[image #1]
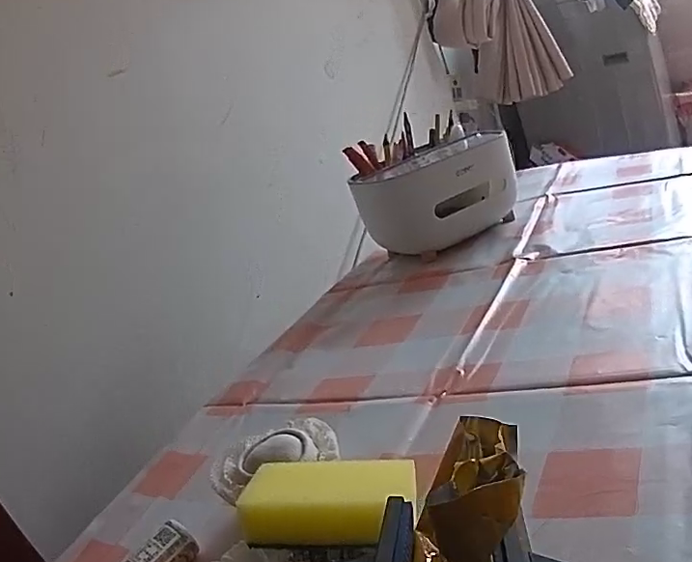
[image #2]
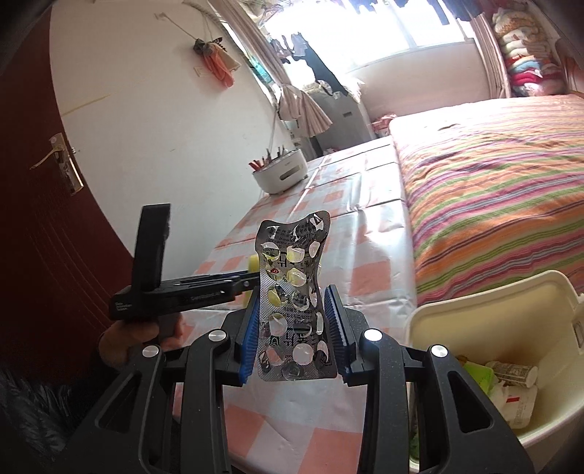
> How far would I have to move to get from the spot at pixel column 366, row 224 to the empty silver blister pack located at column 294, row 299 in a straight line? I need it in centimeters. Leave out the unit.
31.9
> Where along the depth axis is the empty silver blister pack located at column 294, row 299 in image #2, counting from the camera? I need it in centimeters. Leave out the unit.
11.2
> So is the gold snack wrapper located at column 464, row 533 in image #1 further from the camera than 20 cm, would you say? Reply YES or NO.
NO.
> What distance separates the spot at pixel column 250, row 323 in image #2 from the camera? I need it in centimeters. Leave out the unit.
8.7
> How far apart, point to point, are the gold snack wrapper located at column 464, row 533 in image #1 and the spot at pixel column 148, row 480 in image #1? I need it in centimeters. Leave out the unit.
44.1
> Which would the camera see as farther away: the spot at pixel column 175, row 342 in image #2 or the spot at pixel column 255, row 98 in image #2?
spot at pixel column 255, row 98 in image #2
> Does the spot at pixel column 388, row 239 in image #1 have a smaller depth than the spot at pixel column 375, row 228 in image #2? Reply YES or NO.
NO.
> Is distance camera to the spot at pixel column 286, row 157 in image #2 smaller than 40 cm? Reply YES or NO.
NO.
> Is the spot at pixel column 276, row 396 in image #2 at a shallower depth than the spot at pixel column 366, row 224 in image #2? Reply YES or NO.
YES.
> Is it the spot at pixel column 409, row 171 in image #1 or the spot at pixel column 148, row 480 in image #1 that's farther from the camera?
spot at pixel column 409, row 171 in image #1
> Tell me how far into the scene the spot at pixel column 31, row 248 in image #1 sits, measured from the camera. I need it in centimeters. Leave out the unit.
65.7
